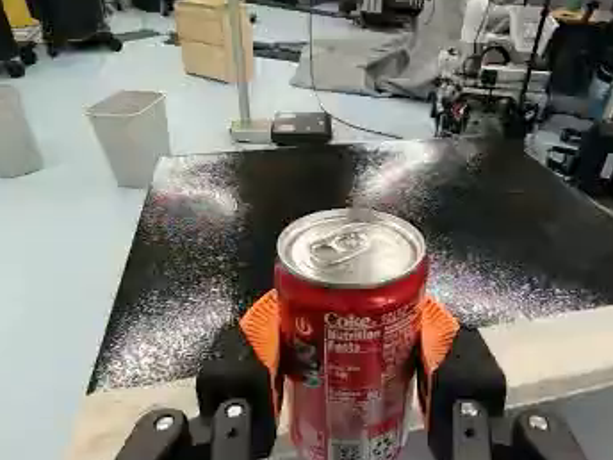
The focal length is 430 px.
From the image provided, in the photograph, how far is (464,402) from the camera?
125mm

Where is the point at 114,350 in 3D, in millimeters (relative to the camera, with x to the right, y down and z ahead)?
(-131, 83, 306)

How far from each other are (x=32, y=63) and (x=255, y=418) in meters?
4.726

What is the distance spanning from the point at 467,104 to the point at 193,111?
5.963 feet

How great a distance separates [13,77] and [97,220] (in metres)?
2.505

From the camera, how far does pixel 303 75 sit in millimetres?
3596

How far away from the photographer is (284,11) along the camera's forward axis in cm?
639.6

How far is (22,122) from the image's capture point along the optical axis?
210.4 cm

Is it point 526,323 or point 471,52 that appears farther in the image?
point 471,52

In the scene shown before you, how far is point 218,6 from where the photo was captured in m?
3.122

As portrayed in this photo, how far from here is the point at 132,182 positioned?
2.104 meters

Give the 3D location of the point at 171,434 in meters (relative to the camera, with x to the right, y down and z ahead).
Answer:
(-0.037, 0.057, 0.123)

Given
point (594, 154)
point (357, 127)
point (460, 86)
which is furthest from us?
point (357, 127)

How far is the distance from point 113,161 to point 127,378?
1959mm

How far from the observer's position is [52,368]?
125.8 cm

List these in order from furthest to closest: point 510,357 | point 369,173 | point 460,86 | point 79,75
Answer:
point 79,75 > point 460,86 > point 369,173 > point 510,357

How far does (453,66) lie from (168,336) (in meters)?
2.266

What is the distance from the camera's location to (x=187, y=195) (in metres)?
0.475

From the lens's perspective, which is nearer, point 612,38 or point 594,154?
point 594,154

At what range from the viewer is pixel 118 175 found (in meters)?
2.098

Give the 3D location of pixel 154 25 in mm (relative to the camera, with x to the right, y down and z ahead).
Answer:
(-1834, -2485, 5404)

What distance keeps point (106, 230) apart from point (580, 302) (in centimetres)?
182.5

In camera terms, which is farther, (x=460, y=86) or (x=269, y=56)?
(x=269, y=56)
